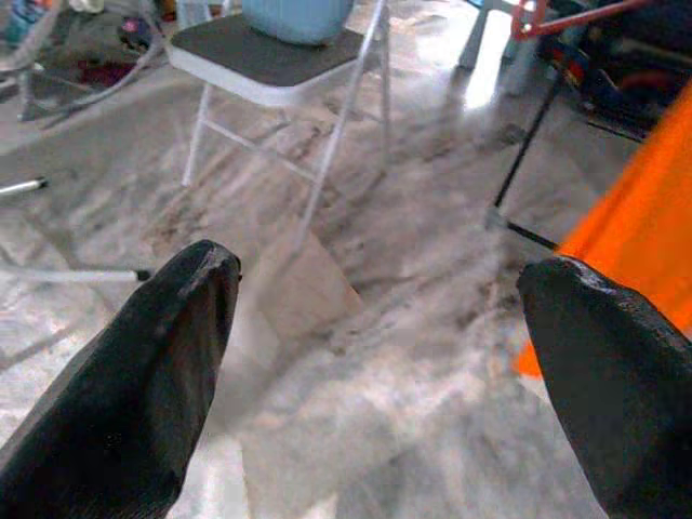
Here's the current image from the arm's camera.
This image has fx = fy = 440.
**Pixel x=539, y=321 — depth? Round it. Reply in plain English.**
Relative to the camera, pixel x=539, y=321 sits at a depth of 4 in.

**What is the distance between pixel x=89, y=230 and pixel x=235, y=90, measured point to point? Round it. Reply in plain English.**
Pixel x=89, y=230 and pixel x=235, y=90 sit about 22 in from each other.

**How far into the scene is pixel x=235, y=90, counting from the camera? Round it. Reply in plain English.**
The estimated depth of pixel x=235, y=90 from the camera is 34 in.

**Pixel x=390, y=313 — depth? Round it. Reply in plain English.**
Measured from the camera, pixel x=390, y=313 is 39 in away.

**How much distance separates the camera from pixel x=89, y=230? Round it. Reply in plain English.**
Measured from the camera, pixel x=89, y=230 is 44 in away.

**How far away does pixel x=342, y=118 sit from the point where this was shot? Round it. Reply in plain English.**
In camera coordinates, pixel x=342, y=118 has a depth of 38 in.

**How much is the distance from pixel x=390, y=313 to pixel x=661, y=404? Round it. Reply in plain English.**
The actual distance between pixel x=390, y=313 and pixel x=661, y=404 is close to 37 in.

**Where along the depth axis is pixel x=607, y=315, counting from the camera? Round it. Reply in plain English.**
Pixel x=607, y=315 is at a depth of 3 in.

